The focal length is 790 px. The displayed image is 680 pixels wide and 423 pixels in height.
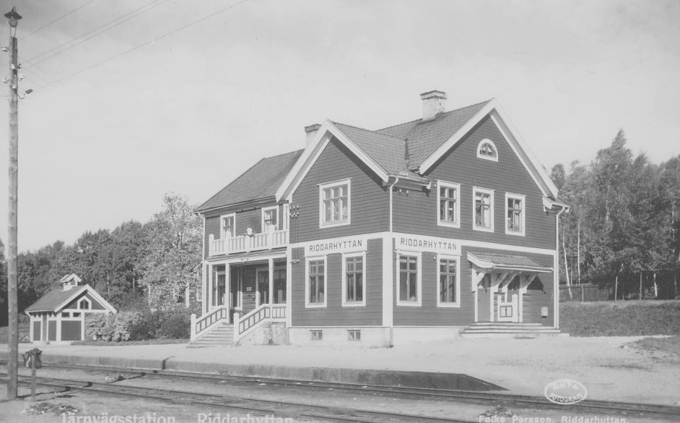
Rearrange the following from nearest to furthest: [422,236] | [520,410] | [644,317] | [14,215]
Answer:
[520,410] < [14,215] < [422,236] < [644,317]

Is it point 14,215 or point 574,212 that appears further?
point 574,212

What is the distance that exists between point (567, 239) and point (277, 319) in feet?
145

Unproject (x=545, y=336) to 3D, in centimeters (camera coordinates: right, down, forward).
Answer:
(849, 516, 3274)

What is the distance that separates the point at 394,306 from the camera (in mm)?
29053

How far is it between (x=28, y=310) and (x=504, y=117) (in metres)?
30.5

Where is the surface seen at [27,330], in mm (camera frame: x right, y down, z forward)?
(-23304, 8816, 58713)

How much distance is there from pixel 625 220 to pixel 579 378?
42271mm

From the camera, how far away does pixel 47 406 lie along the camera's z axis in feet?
44.6

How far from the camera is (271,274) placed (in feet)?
114

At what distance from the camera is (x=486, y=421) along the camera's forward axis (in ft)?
38.5

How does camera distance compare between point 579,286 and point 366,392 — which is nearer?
point 366,392

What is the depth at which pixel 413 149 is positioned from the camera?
32342 millimetres

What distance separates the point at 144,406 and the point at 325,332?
17.5m

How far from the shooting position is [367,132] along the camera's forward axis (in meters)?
32.6

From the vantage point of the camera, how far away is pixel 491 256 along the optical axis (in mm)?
32416

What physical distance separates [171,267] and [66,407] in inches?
2186

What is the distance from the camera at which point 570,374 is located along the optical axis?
17.7 m

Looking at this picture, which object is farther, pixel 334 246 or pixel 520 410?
pixel 334 246

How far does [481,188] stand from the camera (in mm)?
33109

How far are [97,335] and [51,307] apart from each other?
127 inches

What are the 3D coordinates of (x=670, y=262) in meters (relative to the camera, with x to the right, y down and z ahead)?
(22.55, 3.49, 54.06)

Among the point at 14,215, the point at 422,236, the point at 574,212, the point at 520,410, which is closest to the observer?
the point at 520,410
